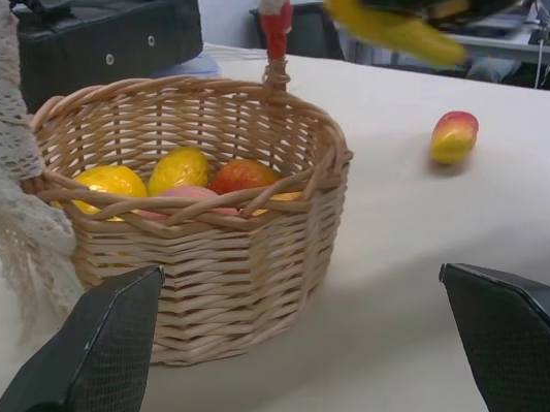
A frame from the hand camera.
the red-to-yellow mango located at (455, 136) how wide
roughly 0.044 meters
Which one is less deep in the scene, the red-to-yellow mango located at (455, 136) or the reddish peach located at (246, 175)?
the reddish peach
